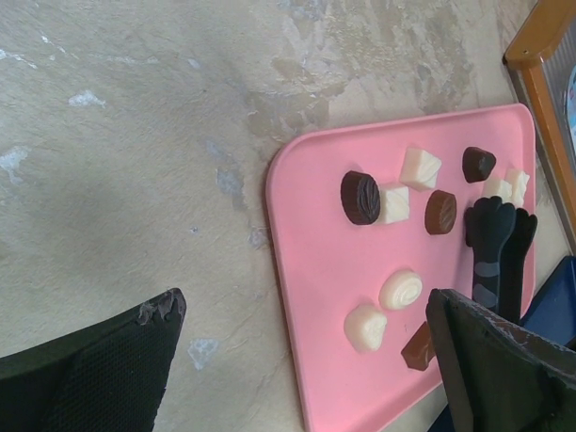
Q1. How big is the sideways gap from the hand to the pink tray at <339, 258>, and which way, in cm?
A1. 1.0 cm right

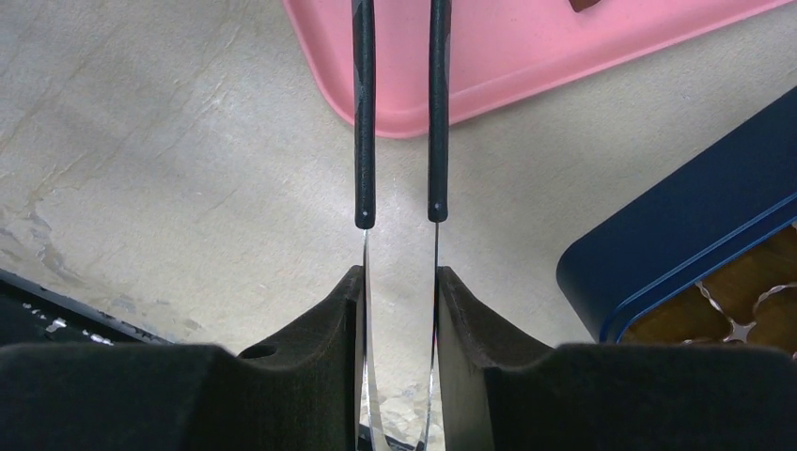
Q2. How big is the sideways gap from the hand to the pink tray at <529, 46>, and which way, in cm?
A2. 5.3 cm right

